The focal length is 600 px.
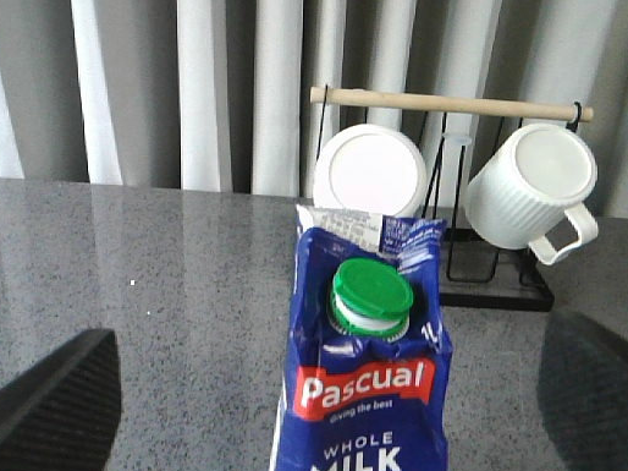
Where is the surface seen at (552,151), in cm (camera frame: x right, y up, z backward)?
(18.7, 6.6, -46.0)

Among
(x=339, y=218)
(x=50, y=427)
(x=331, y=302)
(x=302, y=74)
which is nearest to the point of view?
(x=50, y=427)

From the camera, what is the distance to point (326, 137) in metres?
0.65

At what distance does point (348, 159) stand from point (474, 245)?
0.23m

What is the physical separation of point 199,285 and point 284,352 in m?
0.12

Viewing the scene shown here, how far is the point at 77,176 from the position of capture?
2.451 feet

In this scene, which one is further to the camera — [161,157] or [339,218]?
[161,157]

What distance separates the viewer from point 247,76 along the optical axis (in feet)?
2.21

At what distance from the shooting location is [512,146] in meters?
0.46

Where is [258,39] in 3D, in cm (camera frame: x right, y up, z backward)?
(-5.8, 20.3, -61.9)

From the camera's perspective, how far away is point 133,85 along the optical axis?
66.3cm

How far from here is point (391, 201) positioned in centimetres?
44.1

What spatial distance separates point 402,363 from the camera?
0.710 feet

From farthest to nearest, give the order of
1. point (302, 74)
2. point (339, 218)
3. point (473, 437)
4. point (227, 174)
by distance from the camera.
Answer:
point (227, 174) → point (302, 74) → point (473, 437) → point (339, 218)

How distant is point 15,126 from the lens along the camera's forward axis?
680mm

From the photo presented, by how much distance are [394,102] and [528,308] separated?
0.725ft

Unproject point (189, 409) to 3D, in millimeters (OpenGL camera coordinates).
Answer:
(-84, -117, -419)

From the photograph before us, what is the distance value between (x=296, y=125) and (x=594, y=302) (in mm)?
354

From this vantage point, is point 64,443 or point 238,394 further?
point 238,394

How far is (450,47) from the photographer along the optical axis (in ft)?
2.03

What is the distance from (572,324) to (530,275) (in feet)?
1.67

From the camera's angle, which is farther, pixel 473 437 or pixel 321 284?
pixel 473 437

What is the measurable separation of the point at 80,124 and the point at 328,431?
24.10 inches
